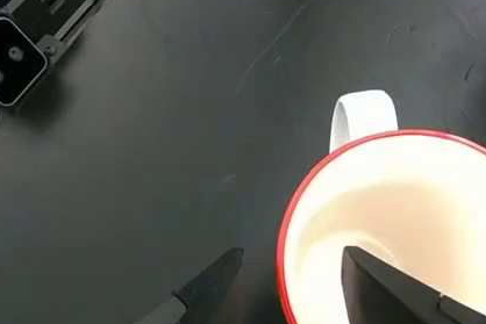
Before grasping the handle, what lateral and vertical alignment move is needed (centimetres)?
right by 2.9 cm, then up by 3.5 cm

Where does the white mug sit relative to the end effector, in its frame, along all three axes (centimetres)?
right by 4.4 cm, then up by 0.9 cm, then forward by 2.9 cm

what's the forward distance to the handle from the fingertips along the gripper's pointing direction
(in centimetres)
4.4 cm

